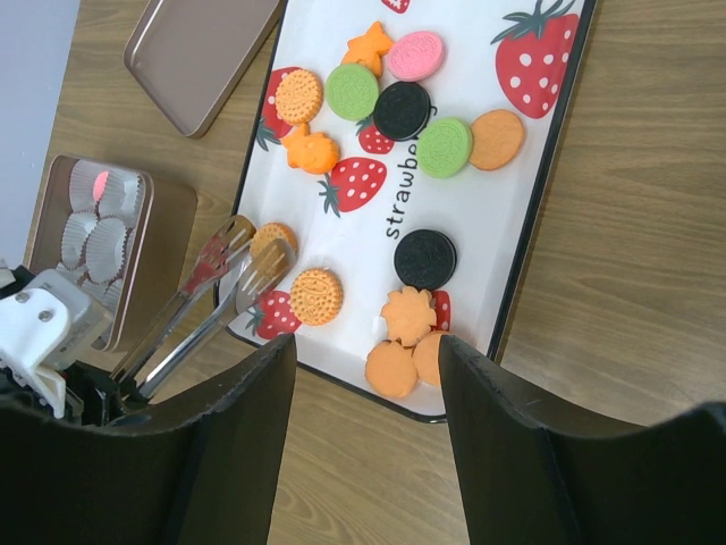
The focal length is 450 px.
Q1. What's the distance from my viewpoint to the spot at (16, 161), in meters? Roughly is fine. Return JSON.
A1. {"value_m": 0.63}

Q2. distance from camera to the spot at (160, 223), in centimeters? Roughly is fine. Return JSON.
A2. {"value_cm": 43}

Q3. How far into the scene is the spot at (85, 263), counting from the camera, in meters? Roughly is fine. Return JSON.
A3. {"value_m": 0.50}

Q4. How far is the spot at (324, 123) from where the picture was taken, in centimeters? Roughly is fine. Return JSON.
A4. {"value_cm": 39}

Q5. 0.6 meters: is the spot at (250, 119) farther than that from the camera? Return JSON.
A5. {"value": false}

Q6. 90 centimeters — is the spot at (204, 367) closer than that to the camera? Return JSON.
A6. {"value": true}

